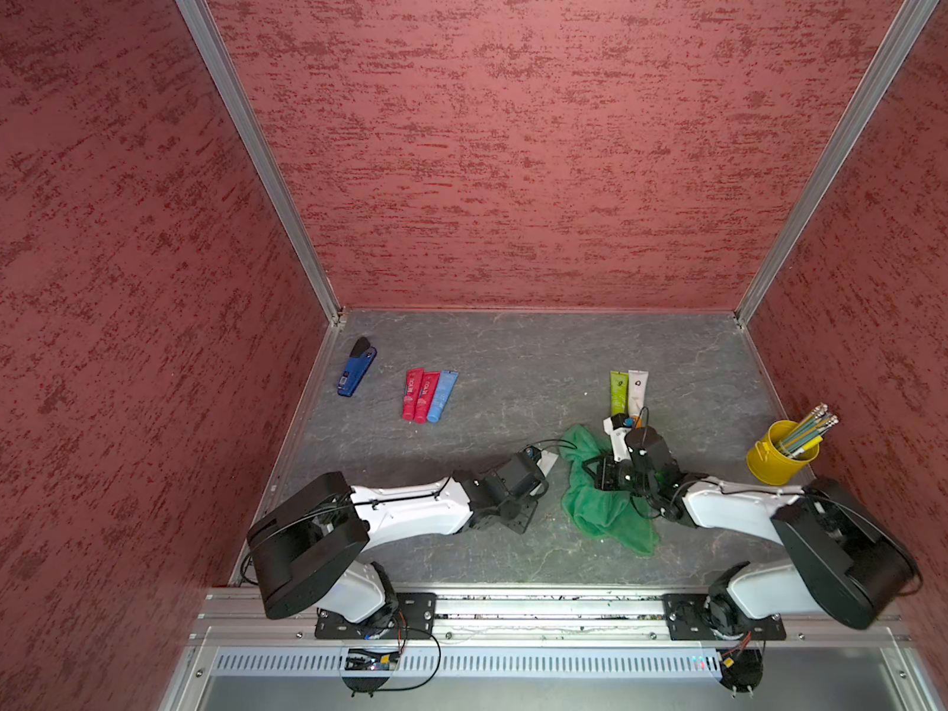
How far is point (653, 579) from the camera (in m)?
0.801
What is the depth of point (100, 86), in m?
0.571
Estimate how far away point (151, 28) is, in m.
0.653
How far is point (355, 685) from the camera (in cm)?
69.4
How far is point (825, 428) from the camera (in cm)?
83.0
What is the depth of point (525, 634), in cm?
74.5
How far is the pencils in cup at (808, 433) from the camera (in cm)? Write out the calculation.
Edges: (785, 454), (830, 412)
Real size ≈ 11.6 cm
Size in pixels = √((830 − 785)² + (454 − 412)²) = 62 px
Focal length ≈ 430 px
Depth = focal length × real size / size in pixels = 430 × 11.6 / 62 = 80.5 cm
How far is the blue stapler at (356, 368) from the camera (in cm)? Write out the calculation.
Edges: (342, 395), (369, 342)
Real size ≈ 14.9 cm
Size in pixels = √((369 − 342)² + (395 − 342)²) = 59 px
Depth = focal length × real size / size in pixels = 430 × 14.9 / 59 = 108.6 cm
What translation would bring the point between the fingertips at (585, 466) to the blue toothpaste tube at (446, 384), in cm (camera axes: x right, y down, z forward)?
-32.1, -16.3, 14.6
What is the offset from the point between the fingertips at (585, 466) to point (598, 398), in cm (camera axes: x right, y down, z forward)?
5.2, -12.9, 14.1
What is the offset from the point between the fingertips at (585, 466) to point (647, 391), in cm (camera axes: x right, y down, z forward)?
17.4, -14.4, 14.4
